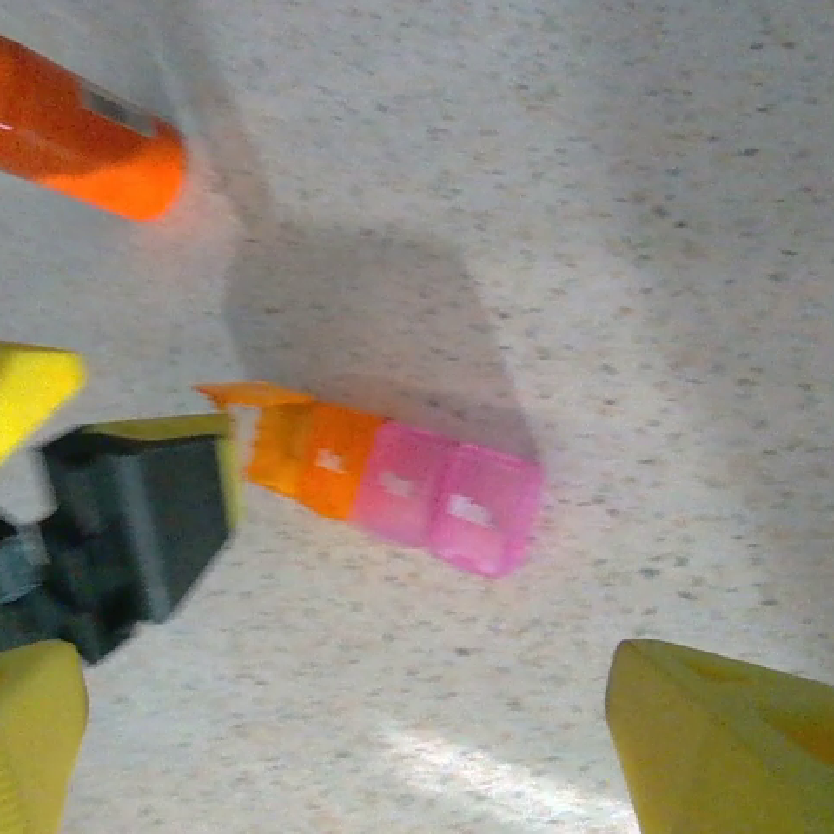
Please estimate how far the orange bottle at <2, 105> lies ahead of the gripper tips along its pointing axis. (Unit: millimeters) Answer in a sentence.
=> Depth-wise, along the approach, the orange bottle at <2, 105> lies in front of the fingers by 226mm.
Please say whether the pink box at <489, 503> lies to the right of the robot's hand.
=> Yep
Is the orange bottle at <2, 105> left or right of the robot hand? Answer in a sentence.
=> Compared with the jaws, the orange bottle at <2, 105> is off to the left.
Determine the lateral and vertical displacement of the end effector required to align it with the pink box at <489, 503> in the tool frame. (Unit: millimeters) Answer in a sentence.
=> To center the pink box at <489, 503> on the tool axis, the gripper moves 47mm to the right and 46mm down.
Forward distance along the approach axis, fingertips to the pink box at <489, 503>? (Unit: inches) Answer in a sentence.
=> The axial distance from the jaws to the pink box at <489, 503> is 4.5in.
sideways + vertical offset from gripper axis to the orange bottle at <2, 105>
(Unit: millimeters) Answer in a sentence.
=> The alignment correction needed for the orange bottle at <2, 105> in gripper coordinates is 134mm to the left and 67mm up.
